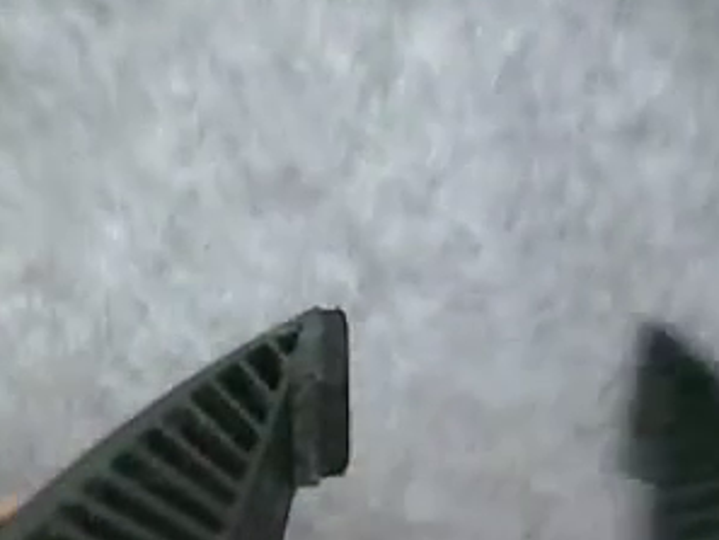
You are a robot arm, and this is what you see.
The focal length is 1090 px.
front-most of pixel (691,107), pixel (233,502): pixel (233,502)
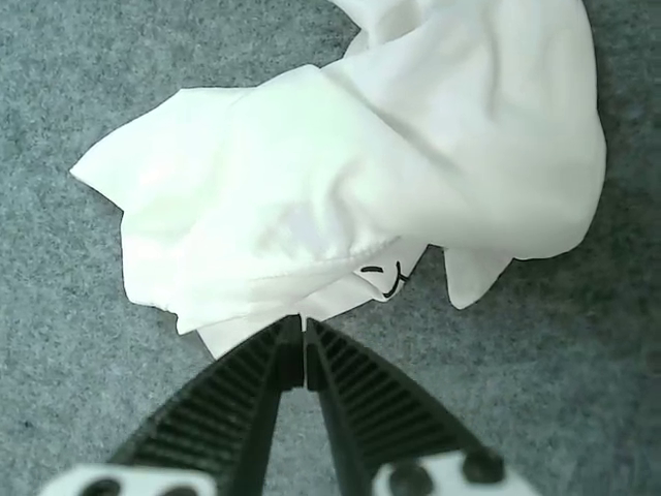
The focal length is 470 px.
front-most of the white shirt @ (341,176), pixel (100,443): the white shirt @ (341,176)
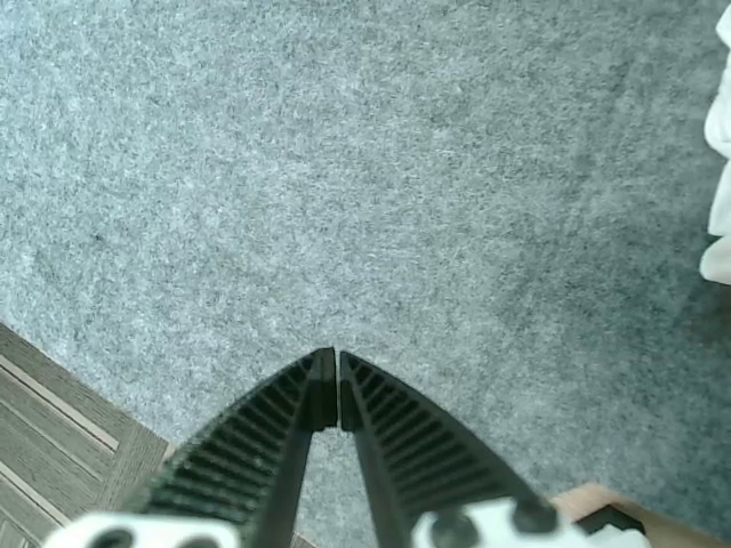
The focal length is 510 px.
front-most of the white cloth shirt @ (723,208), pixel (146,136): the white cloth shirt @ (723,208)
